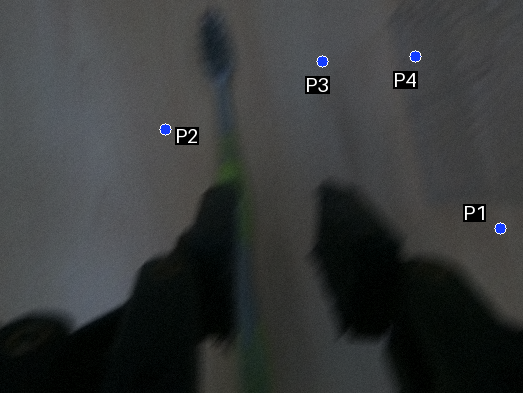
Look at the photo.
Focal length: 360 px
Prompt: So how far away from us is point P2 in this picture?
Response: 16.1 cm.

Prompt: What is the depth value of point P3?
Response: 17.4 cm.

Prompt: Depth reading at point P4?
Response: 16.8 cm.

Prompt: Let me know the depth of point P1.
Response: 18.2 cm.

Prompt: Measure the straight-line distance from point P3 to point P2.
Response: 8.3 cm.

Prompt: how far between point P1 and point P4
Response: 9.5 cm.

